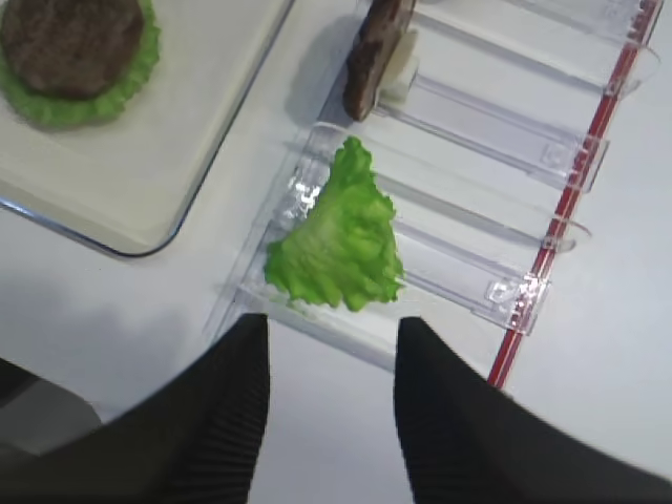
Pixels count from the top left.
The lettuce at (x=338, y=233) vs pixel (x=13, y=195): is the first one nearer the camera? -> Yes.
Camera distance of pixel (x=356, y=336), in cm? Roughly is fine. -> It's roughly 33 centimetres from the lens.
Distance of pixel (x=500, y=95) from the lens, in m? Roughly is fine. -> Roughly 0.35 metres from the viewpoint.
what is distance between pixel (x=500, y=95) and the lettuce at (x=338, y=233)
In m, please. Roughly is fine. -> Best guess: 0.17 metres.
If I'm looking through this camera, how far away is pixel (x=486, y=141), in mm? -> That's 350 millimetres.
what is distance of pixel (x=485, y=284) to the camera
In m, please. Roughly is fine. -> 0.34 metres from the camera.
